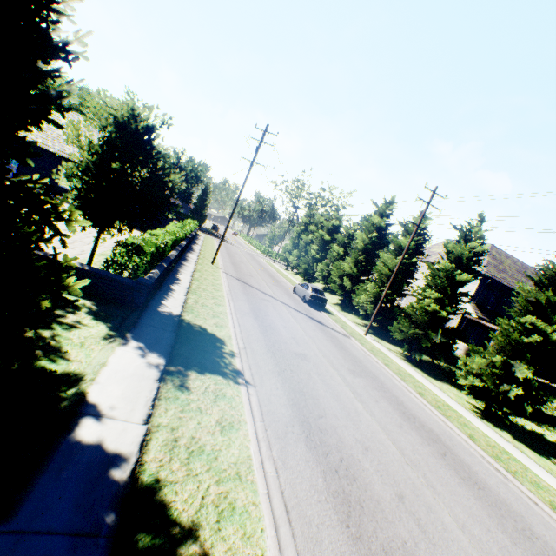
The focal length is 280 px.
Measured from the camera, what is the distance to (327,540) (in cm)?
430

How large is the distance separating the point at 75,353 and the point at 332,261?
30940 millimetres

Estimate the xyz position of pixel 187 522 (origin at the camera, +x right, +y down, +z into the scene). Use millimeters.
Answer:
(-1183, 3185, 3621)

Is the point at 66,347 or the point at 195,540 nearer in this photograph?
the point at 195,540

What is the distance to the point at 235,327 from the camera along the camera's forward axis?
11.6m

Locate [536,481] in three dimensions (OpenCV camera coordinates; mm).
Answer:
(8469, 6675, 9109)

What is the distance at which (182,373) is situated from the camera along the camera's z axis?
6.74 metres

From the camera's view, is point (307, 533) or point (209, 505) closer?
point (209, 505)

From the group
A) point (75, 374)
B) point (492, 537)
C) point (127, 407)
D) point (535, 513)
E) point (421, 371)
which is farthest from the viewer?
point (421, 371)

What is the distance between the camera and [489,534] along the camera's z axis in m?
5.92

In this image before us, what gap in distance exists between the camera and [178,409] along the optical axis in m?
5.51

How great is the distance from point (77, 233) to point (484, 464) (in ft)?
68.4

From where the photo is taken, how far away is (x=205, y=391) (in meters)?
6.43

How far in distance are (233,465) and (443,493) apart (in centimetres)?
540

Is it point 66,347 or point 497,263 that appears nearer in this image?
point 66,347

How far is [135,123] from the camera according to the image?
9078mm

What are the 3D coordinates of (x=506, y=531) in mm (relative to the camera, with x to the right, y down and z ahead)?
(5133, 5700, 6258)

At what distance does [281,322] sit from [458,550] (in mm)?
10846

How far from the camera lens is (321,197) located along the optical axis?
65.1 metres

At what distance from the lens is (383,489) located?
5.90 m

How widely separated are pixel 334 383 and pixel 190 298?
7.03 meters

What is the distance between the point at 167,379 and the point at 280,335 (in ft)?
23.6

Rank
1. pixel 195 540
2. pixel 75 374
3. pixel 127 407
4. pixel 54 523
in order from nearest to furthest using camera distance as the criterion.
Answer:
pixel 54 523 → pixel 195 540 → pixel 127 407 → pixel 75 374
